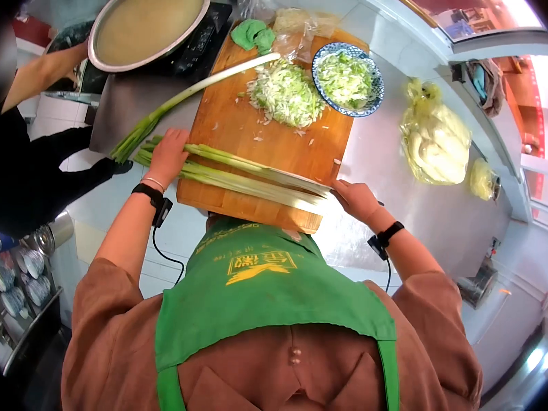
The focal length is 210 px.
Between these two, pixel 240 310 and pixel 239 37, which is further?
pixel 239 37

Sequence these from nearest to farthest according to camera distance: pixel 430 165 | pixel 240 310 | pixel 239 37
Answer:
pixel 240 310 → pixel 239 37 → pixel 430 165

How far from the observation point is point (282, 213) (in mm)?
599

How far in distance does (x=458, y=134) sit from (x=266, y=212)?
79.6 centimetres

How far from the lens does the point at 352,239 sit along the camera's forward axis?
714 mm

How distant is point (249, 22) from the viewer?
403 millimetres

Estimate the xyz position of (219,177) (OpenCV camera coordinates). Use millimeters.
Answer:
(-141, -71, 530)

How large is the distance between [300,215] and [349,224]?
0.661ft

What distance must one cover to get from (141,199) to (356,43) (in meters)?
0.743

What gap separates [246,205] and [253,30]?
0.499 metres

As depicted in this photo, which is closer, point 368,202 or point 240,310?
point 240,310

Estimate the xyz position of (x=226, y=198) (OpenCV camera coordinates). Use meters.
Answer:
(-0.128, -0.018, 0.565)

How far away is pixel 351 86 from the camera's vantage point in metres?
0.483

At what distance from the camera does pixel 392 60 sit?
1.737ft

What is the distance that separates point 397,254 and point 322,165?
326 mm

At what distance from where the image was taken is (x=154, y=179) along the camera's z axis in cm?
38.0

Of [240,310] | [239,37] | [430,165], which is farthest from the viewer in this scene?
[430,165]

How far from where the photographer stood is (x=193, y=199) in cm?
54.6

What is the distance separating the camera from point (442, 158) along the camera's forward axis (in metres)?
0.587

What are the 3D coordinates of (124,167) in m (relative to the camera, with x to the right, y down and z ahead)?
(-0.966, -0.244, 1.096)

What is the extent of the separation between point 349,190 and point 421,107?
504 mm

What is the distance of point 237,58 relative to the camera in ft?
1.526
